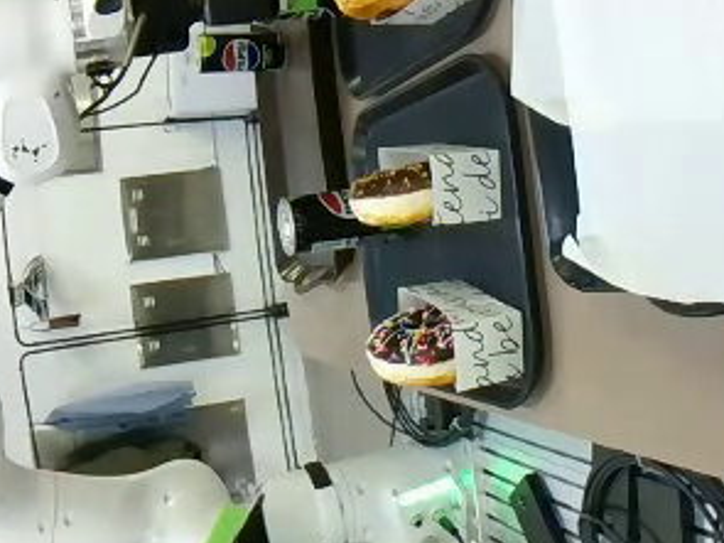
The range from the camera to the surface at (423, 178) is 0.62 m.
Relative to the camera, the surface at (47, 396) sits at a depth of 2.94 m.
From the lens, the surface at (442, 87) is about 0.65 m away.
